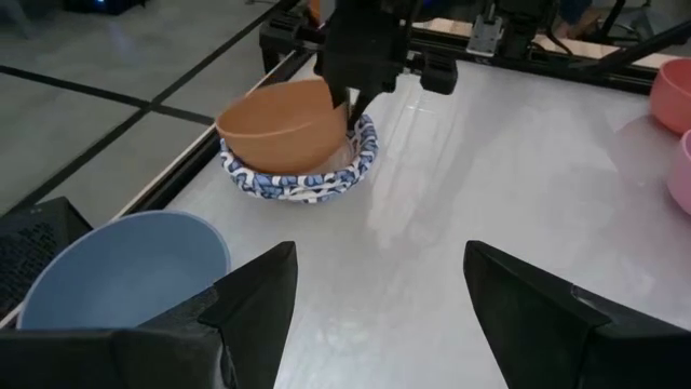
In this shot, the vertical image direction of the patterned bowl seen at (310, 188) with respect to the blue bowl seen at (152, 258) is up.
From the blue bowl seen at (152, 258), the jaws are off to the right as seen in the photo.
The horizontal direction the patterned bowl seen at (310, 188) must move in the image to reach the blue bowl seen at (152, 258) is left.
